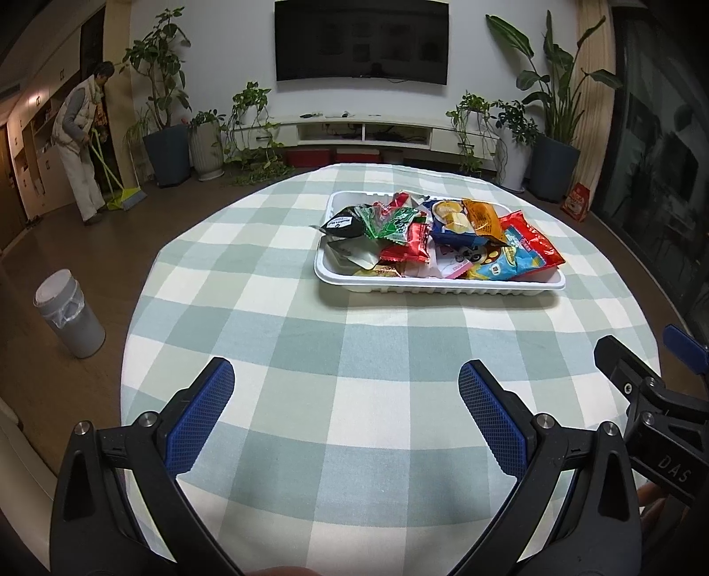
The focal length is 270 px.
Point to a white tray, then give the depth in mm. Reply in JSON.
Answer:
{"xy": [442, 286], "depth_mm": 239}

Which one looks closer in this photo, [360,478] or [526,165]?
[360,478]

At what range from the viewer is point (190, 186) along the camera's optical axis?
198.2 centimetres

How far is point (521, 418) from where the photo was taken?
60mm

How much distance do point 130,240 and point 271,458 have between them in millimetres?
1932

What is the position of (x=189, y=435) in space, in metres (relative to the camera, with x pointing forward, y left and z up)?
(0.060, 0.046, -0.044)

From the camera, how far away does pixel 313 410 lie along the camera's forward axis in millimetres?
176

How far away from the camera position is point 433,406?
17.6cm

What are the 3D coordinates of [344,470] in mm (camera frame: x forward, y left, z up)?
(142, 2, -117)

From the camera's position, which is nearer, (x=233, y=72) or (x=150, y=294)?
(x=150, y=294)

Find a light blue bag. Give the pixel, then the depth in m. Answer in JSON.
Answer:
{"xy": [509, 260], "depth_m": 0.244}

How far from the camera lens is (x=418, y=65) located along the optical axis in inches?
62.95

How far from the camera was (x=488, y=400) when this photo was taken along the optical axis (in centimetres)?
7.6

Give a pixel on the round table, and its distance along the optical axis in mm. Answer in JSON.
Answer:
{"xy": [275, 318], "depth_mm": 241}

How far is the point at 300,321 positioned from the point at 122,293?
1355mm

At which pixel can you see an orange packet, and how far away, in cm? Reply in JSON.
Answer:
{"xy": [484, 217], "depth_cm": 27.8}

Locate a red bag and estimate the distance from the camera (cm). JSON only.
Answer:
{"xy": [534, 238], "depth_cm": 26.5}

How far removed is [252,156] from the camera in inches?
75.80

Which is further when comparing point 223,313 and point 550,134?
point 550,134

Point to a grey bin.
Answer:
[69,318]

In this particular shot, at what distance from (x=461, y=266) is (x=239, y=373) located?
0.23 metres

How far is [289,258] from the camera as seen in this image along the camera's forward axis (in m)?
0.31

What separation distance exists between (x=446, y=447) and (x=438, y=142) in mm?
2047
